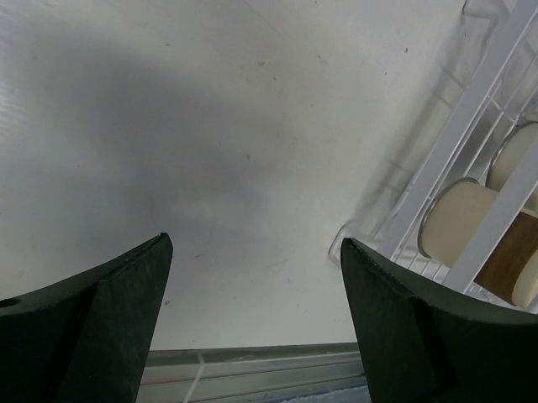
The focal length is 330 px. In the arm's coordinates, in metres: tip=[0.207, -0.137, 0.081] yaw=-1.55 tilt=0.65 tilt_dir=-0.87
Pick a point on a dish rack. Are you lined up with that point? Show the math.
Dish rack: pixel (496, 100)
Going straight down, the gripper lands at: (199, 184)
Gap right in the image ≈ 0.241 m
Gap up in the image ≈ 0.037 m
Image right, in the arm's axes = (cos(yaw), sin(yaw)) = (cos(-1.55), sin(-1.55)) = (0.021, -1.000)
Image up, in the arm's axes = (-sin(yaw), cos(yaw)) = (1.000, 0.021)
Move = gap right × image right + gap up × image up = 0.241 × (0.021, -1.000) + 0.037 × (1.000, 0.021) = (0.042, -0.240) m
Goal = tip + move = (0.207, -0.137) + (0.042, -0.240) = (0.249, -0.377) m
Distance to move = √(0.042² + (-0.240)²) = 0.244 m
Lined up (within 0.02 m)? 0.244 ≥ 0.02, so no
